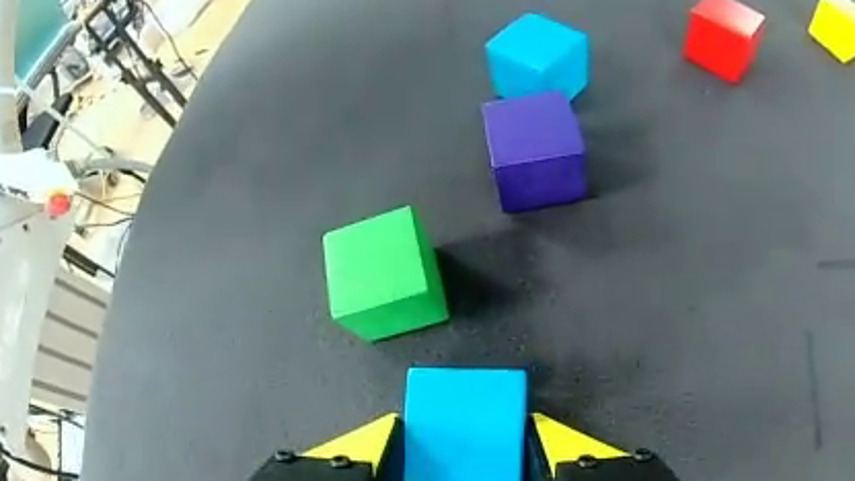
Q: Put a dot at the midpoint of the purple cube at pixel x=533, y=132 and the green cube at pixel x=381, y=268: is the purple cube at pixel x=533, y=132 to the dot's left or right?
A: right
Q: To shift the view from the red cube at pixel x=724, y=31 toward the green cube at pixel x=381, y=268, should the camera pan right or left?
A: left
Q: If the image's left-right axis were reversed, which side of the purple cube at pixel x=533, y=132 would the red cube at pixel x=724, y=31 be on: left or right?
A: left
